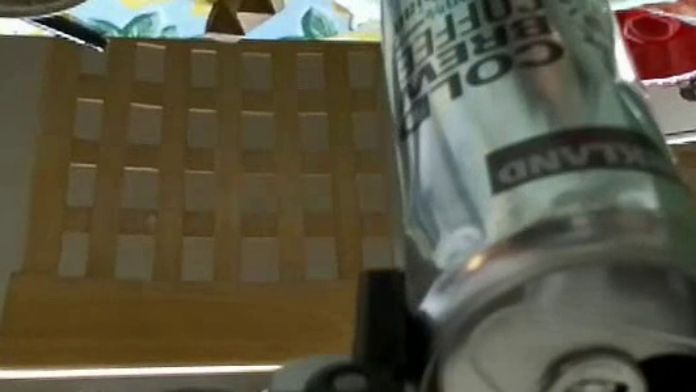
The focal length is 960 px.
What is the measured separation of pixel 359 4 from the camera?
0.41 metres

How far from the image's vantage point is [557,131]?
5.40 inches

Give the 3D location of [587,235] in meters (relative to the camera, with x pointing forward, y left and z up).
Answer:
(0.121, -0.031, -0.005)

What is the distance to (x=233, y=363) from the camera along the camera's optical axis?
88.9cm

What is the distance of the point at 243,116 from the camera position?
3.311 ft

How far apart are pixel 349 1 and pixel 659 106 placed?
19.97 inches

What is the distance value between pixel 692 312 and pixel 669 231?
0.01 metres

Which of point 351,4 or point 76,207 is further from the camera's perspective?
point 76,207

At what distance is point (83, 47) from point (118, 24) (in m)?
0.22

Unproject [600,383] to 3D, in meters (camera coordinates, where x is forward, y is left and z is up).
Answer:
(0.132, -0.035, -0.026)

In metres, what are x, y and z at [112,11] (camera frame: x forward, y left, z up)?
(0.741, 0.178, 0.140)

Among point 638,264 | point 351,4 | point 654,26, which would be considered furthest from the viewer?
point 654,26

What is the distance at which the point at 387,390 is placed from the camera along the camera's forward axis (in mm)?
120

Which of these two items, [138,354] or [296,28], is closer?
[296,28]

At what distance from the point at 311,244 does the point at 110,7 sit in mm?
330

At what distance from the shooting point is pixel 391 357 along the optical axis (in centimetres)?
13.1

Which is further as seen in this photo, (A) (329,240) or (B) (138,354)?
(A) (329,240)

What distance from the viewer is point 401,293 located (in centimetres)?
14.9

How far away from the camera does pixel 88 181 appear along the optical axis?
943mm

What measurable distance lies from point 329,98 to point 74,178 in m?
0.27

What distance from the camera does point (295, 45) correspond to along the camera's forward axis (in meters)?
1.03

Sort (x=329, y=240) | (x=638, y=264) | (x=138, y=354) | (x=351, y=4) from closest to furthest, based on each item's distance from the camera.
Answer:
(x=638, y=264) → (x=351, y=4) → (x=138, y=354) → (x=329, y=240)
